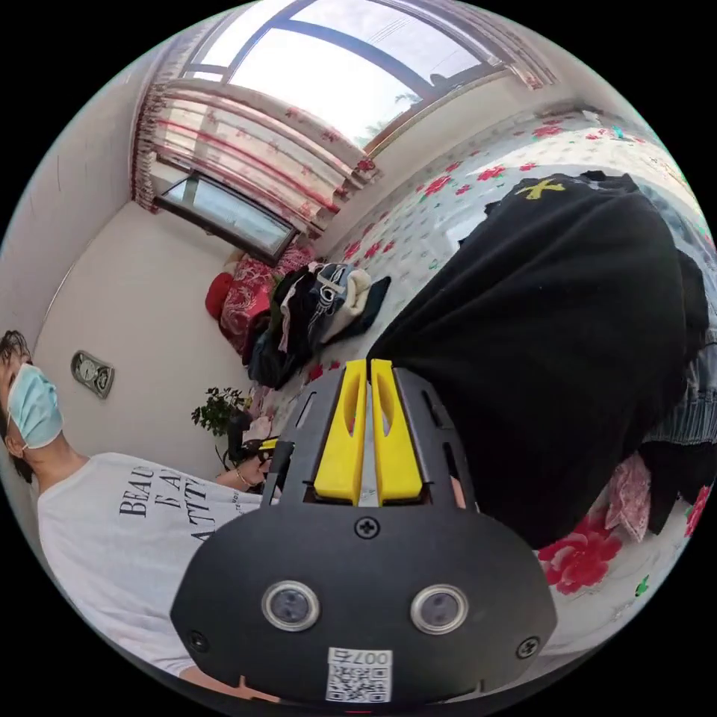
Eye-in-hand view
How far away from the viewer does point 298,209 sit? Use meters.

1.65

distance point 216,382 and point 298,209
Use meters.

1.90

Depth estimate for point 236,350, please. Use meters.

2.05

